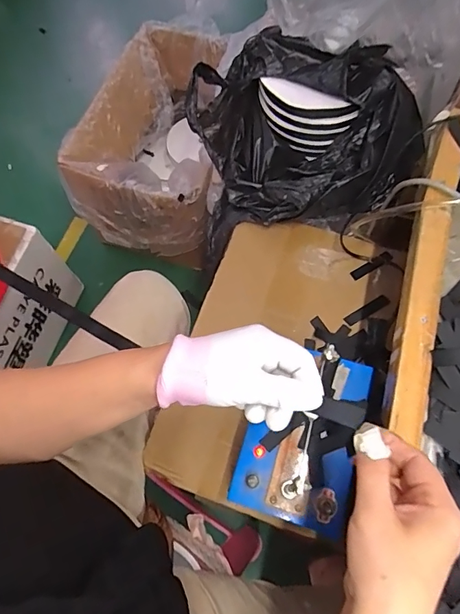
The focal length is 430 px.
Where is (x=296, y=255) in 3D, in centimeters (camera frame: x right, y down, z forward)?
(10.4, -8.0, 67.9)

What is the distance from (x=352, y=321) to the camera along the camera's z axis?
0.628 m

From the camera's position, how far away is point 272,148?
0.722 m

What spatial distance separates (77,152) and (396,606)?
1.050 meters

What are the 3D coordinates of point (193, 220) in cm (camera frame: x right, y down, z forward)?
(-8.2, -19.3, 96.9)

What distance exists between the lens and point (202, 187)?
3.004ft

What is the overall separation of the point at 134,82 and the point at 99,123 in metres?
0.165

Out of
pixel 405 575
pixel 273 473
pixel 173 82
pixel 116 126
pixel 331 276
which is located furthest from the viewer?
pixel 173 82

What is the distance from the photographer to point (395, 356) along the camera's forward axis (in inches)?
15.97

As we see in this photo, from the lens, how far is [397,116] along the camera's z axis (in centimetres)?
62.8

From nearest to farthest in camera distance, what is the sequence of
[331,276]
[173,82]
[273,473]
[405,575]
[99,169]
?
[405,575] → [273,473] → [331,276] → [99,169] → [173,82]

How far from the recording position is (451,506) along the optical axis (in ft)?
0.875

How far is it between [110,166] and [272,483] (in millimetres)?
801

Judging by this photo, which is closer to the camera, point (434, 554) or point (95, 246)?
point (434, 554)

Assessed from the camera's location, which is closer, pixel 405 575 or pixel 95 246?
pixel 405 575

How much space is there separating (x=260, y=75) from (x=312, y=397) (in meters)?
0.575

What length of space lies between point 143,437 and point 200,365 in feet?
0.968

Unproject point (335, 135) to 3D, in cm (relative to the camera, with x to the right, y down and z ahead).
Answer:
(17.1, -27.7, 70.1)

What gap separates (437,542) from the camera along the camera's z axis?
0.250 metres

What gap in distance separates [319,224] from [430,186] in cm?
28.1

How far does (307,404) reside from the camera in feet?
1.058

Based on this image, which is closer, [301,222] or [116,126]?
[301,222]

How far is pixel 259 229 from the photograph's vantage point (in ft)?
2.279
